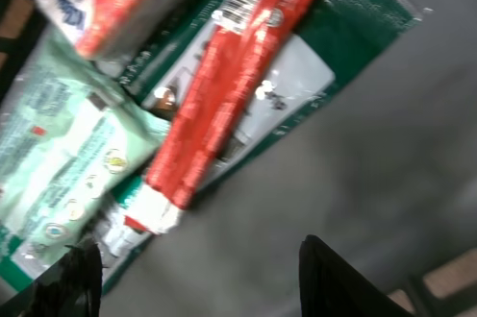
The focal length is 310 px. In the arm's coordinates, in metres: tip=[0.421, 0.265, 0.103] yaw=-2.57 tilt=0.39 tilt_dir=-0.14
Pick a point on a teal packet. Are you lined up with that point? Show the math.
Teal packet: pixel (360, 14)
Going straight down, the gripper lands at: (251, 178)
Error right in the image ≈ 0.047 m
Error up in the image ≈ 0.082 m
Image right, in the arm's axes = (cos(yaw), sin(yaw)) = (cos(-2.57), sin(-2.57)) = (-0.841, -0.541)
Image up, in the arm's axes = (-sin(yaw), cos(yaw)) = (0.541, -0.841)
Move = error right · image right + error up · image up = 0.047 · (-0.841, -0.541) + 0.082 · (0.541, -0.841) = (0.005, -0.094) m
Goal = tip + move = (0.421, 0.265) + (0.005, -0.094) = (0.426, 0.171) m
Distance to move = √(0.005² + (-0.094)²) = 0.094 m
Lined up (within 0.02 m)? 0.094 ≥ 0.02, so no
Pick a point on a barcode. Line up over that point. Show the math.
Barcode: pixel (234, 12)
Going straight down, the gripper lands at: (251, 178)
Error right in the image ≈ -0.008 m
Error up in the image ≈ 0.082 m
Image right, in the arm's axes = (cos(yaw), sin(yaw)) = (cos(-2.57), sin(-2.57)) = (-0.841, -0.541)
Image up, in the arm's axes = (-sin(yaw), cos(yaw)) = (0.541, -0.841)
Move = error right · image right + error up · image up = -0.008 · (-0.841, -0.541) + 0.082 · (0.541, -0.841) = (0.051, -0.065) m
Goal = tip + move = (0.421, 0.265) + (0.051, -0.065) = (0.472, 0.200) m
Distance to move = √(0.051² + (-0.065)²) = 0.083 m
Lined up already (within 0.02 m)? 0.083 ≥ 0.02, so no
